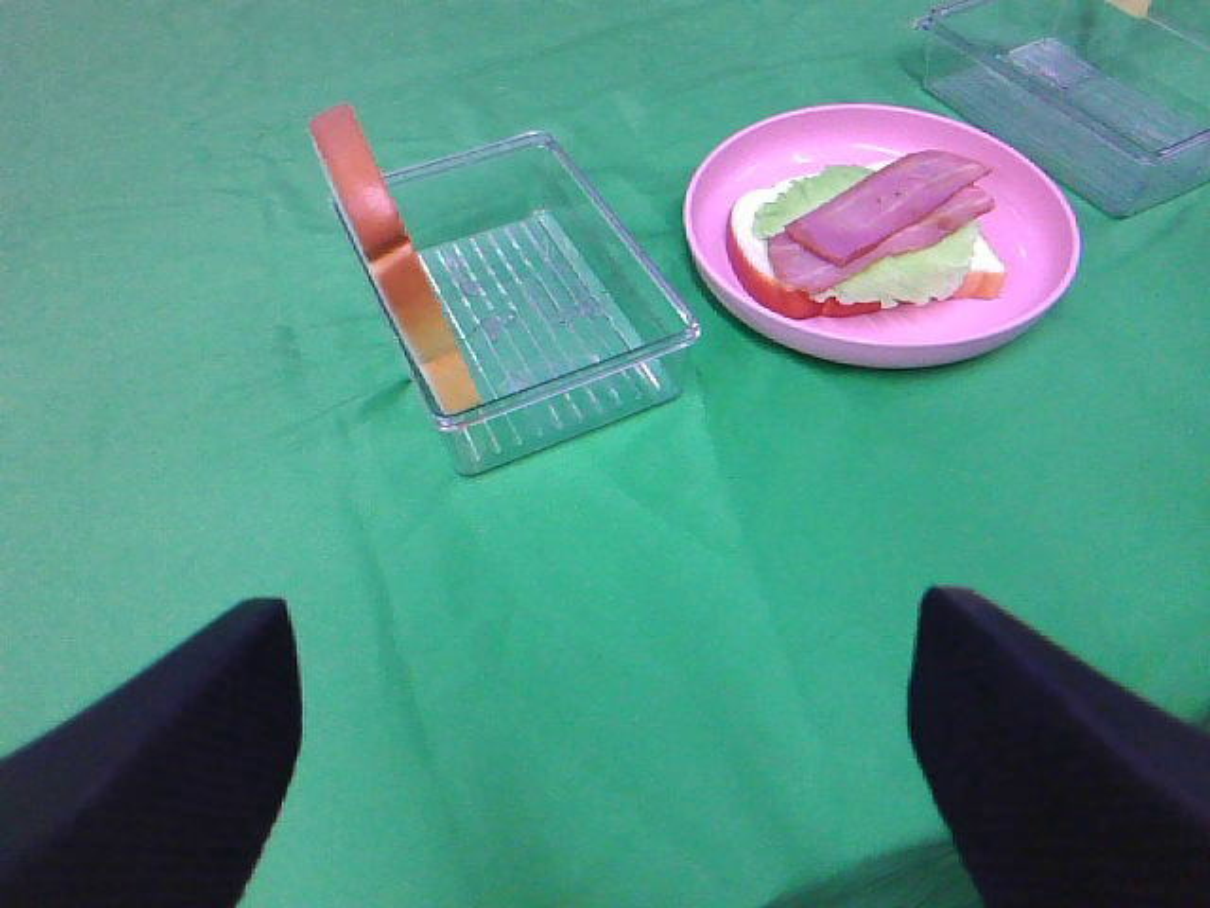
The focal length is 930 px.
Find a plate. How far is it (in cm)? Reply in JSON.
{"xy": [1031, 231], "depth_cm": 52.6}
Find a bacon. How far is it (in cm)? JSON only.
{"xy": [910, 188], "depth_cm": 51.3}
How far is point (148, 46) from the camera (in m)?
0.723
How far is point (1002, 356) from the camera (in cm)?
48.7
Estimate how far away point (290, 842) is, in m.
0.341
